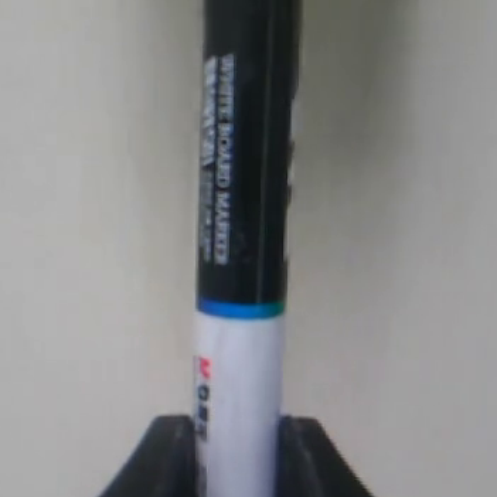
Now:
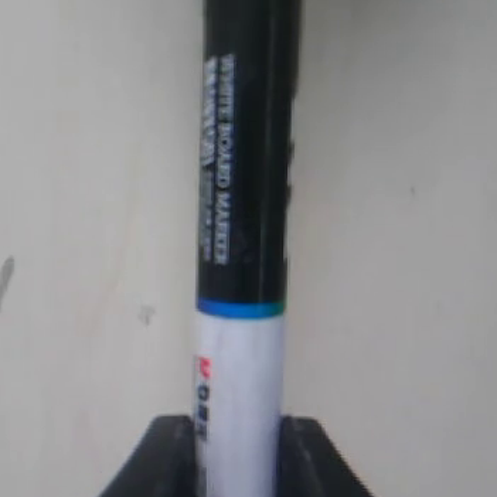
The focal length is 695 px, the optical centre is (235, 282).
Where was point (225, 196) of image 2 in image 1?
moved
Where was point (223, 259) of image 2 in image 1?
moved
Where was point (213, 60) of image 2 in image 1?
moved
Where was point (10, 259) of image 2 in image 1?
out of view
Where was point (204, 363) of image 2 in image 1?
moved
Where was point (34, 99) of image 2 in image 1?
out of view
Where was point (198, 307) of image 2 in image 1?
moved
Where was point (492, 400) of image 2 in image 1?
out of view
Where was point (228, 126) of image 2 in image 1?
moved
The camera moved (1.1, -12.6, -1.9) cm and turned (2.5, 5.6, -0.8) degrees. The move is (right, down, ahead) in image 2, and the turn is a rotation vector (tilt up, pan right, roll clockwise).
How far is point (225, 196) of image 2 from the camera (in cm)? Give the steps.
In image 1: it moved, so can't triangulate
Depth by eye ≈ 10.2 cm
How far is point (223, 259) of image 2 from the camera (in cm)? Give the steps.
In image 1: it moved, so can't triangulate
Depth by eye ≈ 10.5 cm
